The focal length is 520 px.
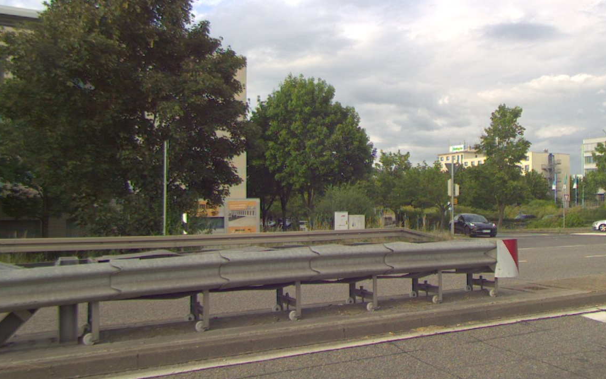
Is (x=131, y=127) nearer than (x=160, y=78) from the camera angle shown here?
No

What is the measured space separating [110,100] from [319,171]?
29.3 meters

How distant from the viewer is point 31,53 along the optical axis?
1527 centimetres

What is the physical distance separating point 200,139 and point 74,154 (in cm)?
426

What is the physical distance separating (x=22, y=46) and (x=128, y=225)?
5.49m

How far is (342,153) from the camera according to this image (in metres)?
43.4

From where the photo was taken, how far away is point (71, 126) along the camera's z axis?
1643cm

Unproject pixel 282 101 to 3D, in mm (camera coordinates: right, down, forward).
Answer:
(-1514, -6753, 41980)

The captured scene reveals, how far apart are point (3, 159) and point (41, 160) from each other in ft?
42.5

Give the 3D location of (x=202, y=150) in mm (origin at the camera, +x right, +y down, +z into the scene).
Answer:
(-3434, -1315, 18602)

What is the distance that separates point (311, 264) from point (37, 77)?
1453 centimetres

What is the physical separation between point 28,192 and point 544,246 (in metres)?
30.6

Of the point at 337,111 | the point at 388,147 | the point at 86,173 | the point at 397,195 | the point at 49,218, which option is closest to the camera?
the point at 86,173

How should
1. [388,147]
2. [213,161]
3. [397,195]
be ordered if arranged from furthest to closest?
[388,147], [397,195], [213,161]

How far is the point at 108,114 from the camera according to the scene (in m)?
16.8

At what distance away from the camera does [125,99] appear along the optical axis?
1622 cm

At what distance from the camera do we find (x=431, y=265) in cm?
657

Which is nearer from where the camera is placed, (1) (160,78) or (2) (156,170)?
(1) (160,78)

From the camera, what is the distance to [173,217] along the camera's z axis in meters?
17.4

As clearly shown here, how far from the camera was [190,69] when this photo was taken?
16.1 m

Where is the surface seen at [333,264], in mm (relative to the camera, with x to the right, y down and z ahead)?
(348, 805, 5782)

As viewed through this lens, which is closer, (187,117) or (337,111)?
(187,117)

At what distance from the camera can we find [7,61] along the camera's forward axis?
53.6 feet
